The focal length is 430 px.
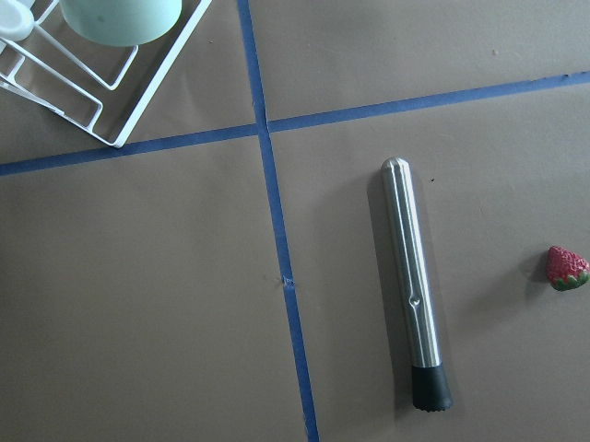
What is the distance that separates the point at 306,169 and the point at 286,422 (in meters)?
0.22

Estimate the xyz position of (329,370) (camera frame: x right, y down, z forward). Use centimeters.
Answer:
(2.9, 12.6, 36.6)

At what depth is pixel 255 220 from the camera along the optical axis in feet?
1.20

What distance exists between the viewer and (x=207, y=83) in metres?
0.36

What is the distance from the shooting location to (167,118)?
14.29 inches

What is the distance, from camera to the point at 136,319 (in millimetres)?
364

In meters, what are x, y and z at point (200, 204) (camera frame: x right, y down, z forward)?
(-0.081, -0.016, 0.364)

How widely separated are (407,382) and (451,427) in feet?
0.18

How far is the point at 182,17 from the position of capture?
14.08 inches

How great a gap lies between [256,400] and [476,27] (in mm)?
370

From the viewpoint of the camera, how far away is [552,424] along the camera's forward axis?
369 mm

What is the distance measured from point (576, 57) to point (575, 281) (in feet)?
0.63

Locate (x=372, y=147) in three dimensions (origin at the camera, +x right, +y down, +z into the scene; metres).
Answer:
(0.066, -0.065, 0.366)

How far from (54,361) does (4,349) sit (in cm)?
4.4

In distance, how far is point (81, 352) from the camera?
36.3 cm

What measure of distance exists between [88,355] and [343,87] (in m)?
0.31

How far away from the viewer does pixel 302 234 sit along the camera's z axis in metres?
0.37

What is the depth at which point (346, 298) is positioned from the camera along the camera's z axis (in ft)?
1.20
